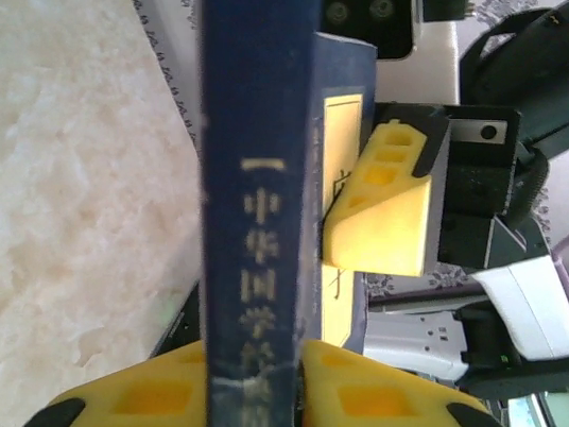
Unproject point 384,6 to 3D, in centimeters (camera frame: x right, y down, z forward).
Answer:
(3.9, -8.1, 16.3)

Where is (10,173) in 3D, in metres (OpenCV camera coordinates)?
(-0.236, -0.034, 0.343)

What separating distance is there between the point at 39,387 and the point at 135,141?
0.298 metres

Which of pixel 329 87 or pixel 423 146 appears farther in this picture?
pixel 423 146

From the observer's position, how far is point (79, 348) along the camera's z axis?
38.0cm

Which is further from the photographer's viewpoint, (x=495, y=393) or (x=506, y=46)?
(x=495, y=393)

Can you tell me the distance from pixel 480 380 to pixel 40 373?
41.7 cm

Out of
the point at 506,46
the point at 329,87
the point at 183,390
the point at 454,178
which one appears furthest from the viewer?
the point at 506,46

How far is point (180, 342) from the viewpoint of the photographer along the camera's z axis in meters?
0.513

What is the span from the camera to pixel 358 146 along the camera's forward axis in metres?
0.143

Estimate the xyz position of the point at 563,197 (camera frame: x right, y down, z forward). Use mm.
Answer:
(443, -26, 682)

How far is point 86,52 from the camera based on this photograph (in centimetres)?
46.1

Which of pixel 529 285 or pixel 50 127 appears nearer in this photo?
pixel 529 285

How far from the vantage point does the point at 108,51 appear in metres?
0.499

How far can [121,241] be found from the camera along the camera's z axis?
0.462 meters

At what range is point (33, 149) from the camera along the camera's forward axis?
37.0cm

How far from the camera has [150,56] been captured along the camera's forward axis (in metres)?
0.585

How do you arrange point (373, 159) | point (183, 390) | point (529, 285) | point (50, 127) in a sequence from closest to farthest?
point (183, 390)
point (373, 159)
point (529, 285)
point (50, 127)

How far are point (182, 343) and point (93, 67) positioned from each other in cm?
34.6

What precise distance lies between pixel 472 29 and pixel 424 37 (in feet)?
1.597

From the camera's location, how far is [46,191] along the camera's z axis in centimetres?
37.5

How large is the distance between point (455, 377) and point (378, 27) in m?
0.403

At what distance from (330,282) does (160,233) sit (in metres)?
0.434
